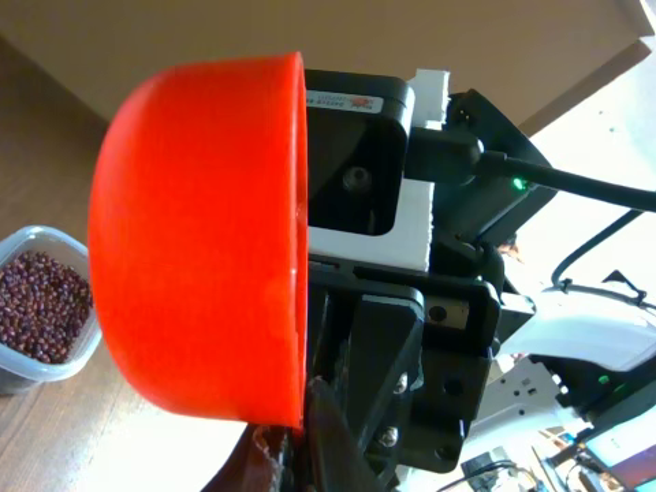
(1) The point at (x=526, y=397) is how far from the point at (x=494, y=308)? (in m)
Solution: 0.337
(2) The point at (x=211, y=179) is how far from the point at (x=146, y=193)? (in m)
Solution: 0.010
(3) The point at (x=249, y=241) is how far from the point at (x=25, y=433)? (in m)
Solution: 0.432
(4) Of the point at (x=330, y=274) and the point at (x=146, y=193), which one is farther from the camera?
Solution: point at (x=330, y=274)
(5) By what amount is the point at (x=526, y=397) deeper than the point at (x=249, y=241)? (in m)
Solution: 0.370
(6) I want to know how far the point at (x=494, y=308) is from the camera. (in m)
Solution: 0.152
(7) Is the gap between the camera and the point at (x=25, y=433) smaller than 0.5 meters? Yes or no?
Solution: yes
